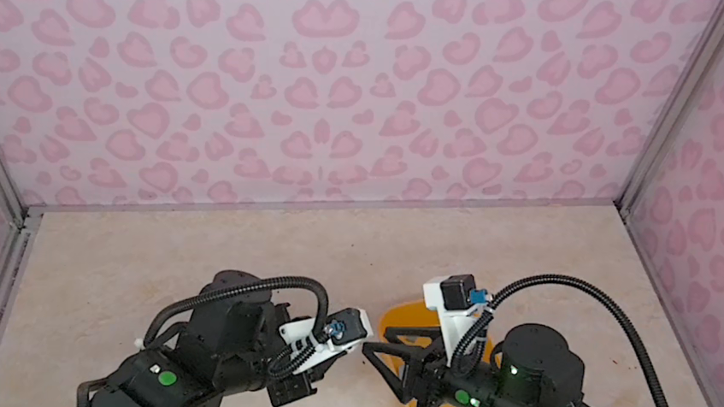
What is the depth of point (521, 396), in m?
0.60
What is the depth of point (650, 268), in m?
1.19
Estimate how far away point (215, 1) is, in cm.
96.7
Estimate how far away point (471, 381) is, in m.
0.66
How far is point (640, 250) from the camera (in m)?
1.22
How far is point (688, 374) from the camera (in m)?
1.02
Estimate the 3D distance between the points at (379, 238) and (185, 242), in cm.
36.1
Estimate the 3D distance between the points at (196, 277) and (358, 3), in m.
0.52
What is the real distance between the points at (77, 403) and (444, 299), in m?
0.37
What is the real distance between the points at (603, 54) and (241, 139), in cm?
61.7
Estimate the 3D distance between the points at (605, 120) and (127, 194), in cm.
89.0
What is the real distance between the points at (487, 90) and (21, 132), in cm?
81.4
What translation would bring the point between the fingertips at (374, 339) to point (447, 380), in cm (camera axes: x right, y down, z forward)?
6.5, 3.2, -8.1
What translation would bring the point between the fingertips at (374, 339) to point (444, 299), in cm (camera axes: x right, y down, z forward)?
6.0, -5.3, -8.9
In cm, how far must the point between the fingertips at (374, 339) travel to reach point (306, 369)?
12.4
